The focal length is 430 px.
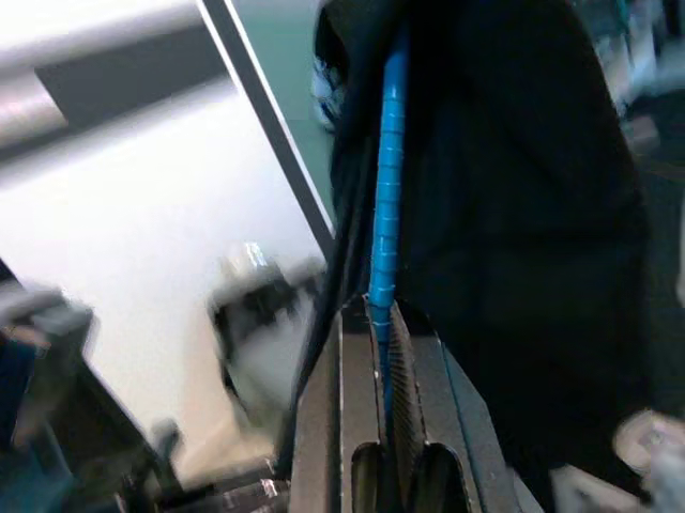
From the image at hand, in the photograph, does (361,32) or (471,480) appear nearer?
(471,480)

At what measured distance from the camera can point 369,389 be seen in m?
0.073

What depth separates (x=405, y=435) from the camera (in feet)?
0.230

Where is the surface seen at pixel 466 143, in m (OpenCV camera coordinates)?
(0.032, -0.028, 0.114)

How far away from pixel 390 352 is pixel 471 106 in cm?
6.7

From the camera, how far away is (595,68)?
4.08 inches

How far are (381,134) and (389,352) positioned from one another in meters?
0.048

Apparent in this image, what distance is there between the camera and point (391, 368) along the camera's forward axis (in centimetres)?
8.4

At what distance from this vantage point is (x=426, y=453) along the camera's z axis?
65 mm

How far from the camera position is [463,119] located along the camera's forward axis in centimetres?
11.2

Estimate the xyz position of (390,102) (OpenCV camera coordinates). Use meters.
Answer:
(0.010, -0.032, 0.095)

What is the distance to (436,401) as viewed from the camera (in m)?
0.070

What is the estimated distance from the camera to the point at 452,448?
0.064m

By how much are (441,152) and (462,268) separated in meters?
0.033

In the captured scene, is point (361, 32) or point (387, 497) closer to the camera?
point (387, 497)

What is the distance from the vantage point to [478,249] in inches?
4.78

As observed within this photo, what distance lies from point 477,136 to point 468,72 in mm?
16

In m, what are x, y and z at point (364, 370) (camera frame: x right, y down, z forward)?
(0.004, 0.021, 0.076)

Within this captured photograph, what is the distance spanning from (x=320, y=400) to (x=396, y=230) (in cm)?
4.1

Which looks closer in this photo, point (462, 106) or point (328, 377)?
point (328, 377)
